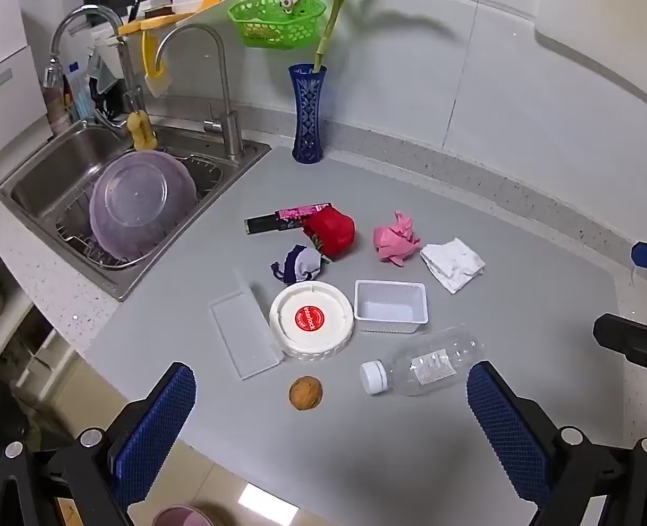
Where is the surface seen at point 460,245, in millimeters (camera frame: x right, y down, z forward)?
(193, -26, 430)

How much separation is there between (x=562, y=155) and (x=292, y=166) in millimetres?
474

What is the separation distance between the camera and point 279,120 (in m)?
0.61

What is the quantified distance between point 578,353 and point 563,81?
1.306 ft

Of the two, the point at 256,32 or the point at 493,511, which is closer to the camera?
the point at 493,511

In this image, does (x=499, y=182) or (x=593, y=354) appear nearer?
(x=593, y=354)

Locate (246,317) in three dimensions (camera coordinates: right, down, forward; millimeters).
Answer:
(-91, 64, 375)

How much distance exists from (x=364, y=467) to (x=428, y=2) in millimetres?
598

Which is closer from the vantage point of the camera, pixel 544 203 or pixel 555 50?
pixel 555 50

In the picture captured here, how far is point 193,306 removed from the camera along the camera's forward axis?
381 mm

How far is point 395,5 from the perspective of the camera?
37.1cm

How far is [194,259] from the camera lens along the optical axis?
0.43 m

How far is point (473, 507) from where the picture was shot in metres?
0.23

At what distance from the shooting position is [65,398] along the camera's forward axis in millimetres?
1007

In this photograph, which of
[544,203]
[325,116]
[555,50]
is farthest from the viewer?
[325,116]

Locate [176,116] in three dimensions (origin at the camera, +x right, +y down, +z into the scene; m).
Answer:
(-0.379, -0.377, 0.717)

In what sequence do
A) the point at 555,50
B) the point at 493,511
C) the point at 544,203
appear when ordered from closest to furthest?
1. the point at 493,511
2. the point at 555,50
3. the point at 544,203

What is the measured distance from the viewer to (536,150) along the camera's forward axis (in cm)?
42.8

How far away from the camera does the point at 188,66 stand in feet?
1.98

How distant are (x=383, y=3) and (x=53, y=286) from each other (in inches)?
26.62

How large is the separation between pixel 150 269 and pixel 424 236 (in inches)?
15.82

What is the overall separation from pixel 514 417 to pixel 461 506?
0.27 m

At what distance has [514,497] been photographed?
0.772 feet
